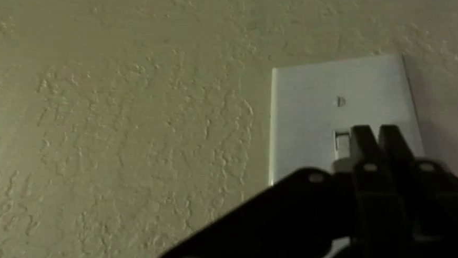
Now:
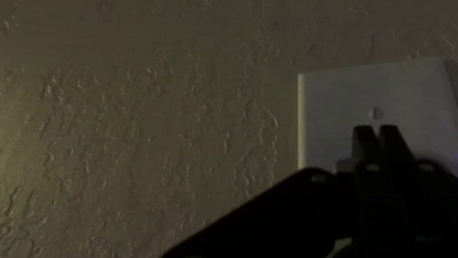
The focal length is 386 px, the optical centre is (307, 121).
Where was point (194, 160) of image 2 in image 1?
[177, 144]
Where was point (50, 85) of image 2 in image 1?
[45, 79]
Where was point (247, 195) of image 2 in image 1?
[224, 174]
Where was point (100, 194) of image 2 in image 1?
[92, 175]
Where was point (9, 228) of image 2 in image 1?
[9, 205]
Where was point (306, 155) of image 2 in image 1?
[277, 139]
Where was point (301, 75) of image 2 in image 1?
[275, 69]
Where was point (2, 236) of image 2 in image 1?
[2, 213]
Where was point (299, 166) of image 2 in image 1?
[270, 149]
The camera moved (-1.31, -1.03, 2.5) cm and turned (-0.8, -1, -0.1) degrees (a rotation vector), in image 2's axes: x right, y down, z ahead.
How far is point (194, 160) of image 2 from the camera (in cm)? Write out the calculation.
Match in image 1: (177, 144)
Lens distortion: small
Without the rotation = (177, 144) rotated by (0.8, 1, 0.1) degrees = (185, 138)
Disparity in y = 138 − 160 = -22 px
Pixels from centre = 138 − 121 = 17 px
Depth = (focal length × move down − pixels from centre × move ahead) ÷ disparity = (386 × (-1.03) − 17 × 2.5) ÷ (-22) = (-397.58 − 42.5) ÷ (-22) = -440.08 ÷ (-22) = 20.0 cm
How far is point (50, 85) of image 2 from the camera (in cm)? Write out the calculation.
Match in image 1: (45, 79)
Lens distortion: small
Without the rotation = (45, 79) rotated by (0.8, 1, 0.1) degrees = (54, 74)
Disparity in y = 74 − 85 = -11 px
Pixels from centre = 74 − 121 = -47 px
Depth = (focal length × move down − pixels from centre × move ahead) ÷ disparity = (386 × (-1.03) − (-47) × 2.5) ÷ (-11) = (-397.58 − (-117.5)) ÷ (-11) = -280.08 ÷ (-11) = 25.5 cm
